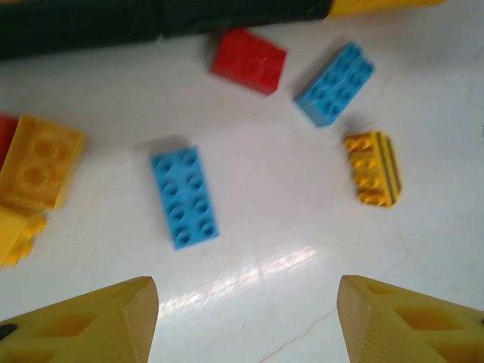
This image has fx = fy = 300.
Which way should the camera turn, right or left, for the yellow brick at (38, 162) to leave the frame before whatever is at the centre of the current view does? right
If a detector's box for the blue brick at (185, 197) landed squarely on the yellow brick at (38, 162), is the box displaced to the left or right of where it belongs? left
